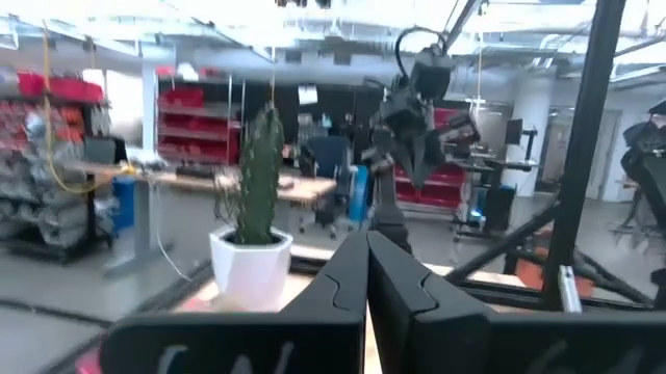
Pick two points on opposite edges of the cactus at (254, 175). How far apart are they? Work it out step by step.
Real size: about 6.2 cm
Edge pixels: (241, 174), (278, 177)
Size in the image = sqrt((278 - 241)^2 + (177 - 174)^2) = 37 px
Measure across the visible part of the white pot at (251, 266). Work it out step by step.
Real size: about 12.9 cm
Edge pixels: (214, 267), (288, 271)
Size in the image = sqrt((288 - 214)^2 + (271 - 267)^2) = 74 px
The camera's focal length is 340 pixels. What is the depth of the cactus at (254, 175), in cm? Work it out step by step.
Distance from the camera = focal length * real size / size in the image = 340 * 6.2 / 37 = 57.0 cm
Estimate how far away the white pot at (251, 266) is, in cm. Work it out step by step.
Distance from the camera = focal length * real size / size in the image = 340 * 12.9 / 74 = 59.3 cm
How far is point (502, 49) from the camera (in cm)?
466.2
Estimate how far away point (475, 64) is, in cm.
474.6
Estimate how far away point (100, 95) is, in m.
2.83
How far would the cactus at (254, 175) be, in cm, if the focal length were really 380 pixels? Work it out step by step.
Distance from the camera = focal length * real size / size in the image = 380 * 6.2 / 37 = 63.7 cm
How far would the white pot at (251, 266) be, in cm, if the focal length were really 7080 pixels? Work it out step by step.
Distance from the camera = focal length * real size / size in the image = 7080 * 12.9 / 74 = 1234.2 cm
